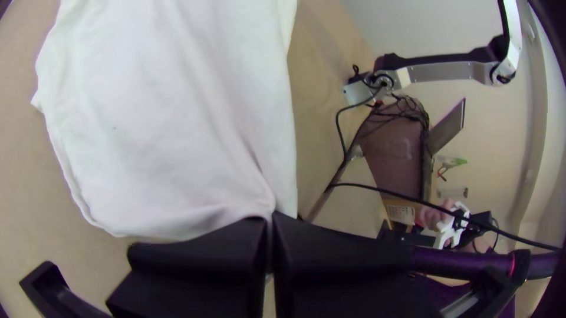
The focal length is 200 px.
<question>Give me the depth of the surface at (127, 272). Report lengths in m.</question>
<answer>0.180 m</answer>
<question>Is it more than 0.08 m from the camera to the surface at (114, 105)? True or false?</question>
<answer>True</answer>
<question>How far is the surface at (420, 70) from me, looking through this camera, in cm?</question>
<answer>28.9 cm</answer>
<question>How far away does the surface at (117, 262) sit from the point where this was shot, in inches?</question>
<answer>6.9 in</answer>
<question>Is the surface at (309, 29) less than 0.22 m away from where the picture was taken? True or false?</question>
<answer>False</answer>
